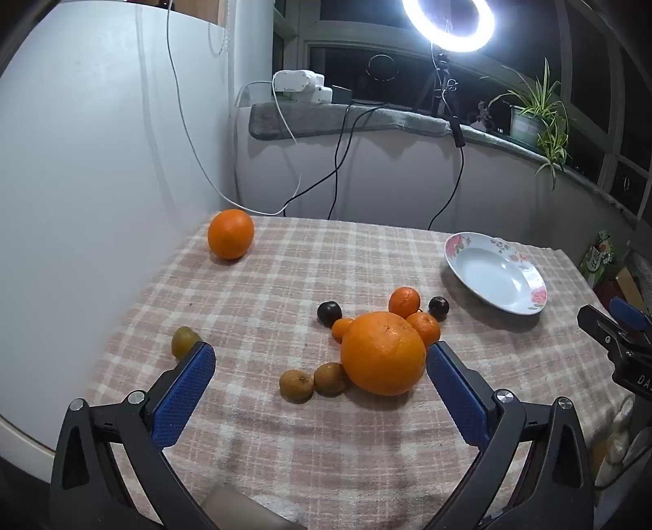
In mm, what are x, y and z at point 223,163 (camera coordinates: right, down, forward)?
(-209, -228, 470)

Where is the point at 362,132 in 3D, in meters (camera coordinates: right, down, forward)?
(0.085, -0.287, 0.458)

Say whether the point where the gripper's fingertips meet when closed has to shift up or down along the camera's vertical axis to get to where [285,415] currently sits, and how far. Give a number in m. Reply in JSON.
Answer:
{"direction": "down", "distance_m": 0.079}

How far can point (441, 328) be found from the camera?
0.25 meters

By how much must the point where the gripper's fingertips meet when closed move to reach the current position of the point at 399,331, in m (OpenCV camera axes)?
(0.057, 0.009, 0.041)

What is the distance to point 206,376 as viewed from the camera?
0.315 feet

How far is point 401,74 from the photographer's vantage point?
90.6 centimetres

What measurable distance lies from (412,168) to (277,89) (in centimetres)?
35.2

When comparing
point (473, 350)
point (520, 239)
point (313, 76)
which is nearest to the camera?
point (473, 350)

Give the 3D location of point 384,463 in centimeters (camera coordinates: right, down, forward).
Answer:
(4.7, 14.2, 14.1)

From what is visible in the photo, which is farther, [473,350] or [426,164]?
[426,164]

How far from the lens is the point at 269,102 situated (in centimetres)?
42.9

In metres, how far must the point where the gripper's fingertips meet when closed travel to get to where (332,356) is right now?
0.10

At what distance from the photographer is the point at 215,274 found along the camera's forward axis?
1.002 ft

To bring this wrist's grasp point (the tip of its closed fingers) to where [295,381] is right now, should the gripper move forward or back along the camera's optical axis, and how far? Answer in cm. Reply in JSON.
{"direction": "forward", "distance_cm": 4.9}

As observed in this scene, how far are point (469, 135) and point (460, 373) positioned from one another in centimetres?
54.4

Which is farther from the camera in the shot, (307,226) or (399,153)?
(399,153)

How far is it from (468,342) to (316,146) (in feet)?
1.51

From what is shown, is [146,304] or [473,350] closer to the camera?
[473,350]

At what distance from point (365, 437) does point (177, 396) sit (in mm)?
149

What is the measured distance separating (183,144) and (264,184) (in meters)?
0.25

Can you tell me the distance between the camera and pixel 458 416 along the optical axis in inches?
2.77

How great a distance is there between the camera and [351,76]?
0.95 meters

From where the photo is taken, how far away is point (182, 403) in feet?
0.24

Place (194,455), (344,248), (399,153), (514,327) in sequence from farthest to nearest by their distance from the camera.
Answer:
(399,153) → (344,248) → (514,327) → (194,455)

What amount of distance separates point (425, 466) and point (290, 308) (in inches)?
8.02

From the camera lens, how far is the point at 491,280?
0.31m
